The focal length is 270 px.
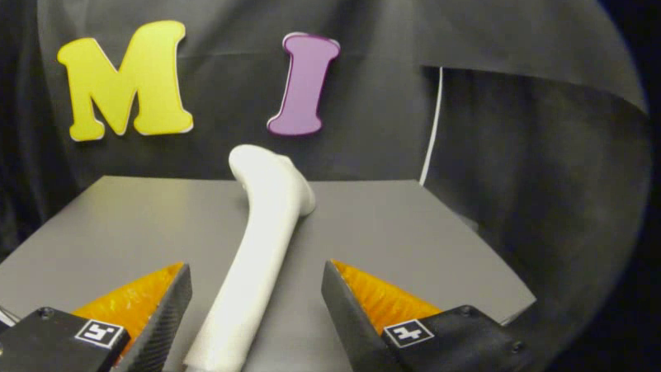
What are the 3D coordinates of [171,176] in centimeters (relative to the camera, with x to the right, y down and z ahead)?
(-40.9, -2.3, 61.3)

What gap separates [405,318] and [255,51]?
2.181ft

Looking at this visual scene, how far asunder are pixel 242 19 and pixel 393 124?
20.20 inches

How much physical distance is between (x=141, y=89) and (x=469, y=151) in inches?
32.47

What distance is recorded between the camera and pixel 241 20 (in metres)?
0.505

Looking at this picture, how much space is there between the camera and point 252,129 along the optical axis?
2.162 feet

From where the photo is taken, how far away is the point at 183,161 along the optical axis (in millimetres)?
610

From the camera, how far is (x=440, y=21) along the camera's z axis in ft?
1.645

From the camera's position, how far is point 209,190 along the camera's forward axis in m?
0.311

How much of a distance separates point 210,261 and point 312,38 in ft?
2.107

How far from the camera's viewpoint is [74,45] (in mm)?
346

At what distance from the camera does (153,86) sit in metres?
0.483

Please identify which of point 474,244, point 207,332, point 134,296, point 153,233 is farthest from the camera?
point 474,244

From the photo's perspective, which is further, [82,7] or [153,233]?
[82,7]

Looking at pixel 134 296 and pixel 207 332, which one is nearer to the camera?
pixel 134 296

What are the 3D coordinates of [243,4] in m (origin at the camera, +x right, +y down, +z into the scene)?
(-0.177, -0.501, 0.484)

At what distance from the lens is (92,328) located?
0.163ft

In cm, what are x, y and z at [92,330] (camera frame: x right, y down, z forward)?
(-7.1, 5.8, 4.9)

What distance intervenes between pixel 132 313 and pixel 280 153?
0.675m

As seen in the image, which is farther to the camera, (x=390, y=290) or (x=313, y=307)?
(x=313, y=307)

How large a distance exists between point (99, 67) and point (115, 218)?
0.516 metres

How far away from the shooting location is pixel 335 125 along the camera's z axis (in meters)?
0.755

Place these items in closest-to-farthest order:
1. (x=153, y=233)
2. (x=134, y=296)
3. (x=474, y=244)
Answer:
(x=134, y=296), (x=153, y=233), (x=474, y=244)
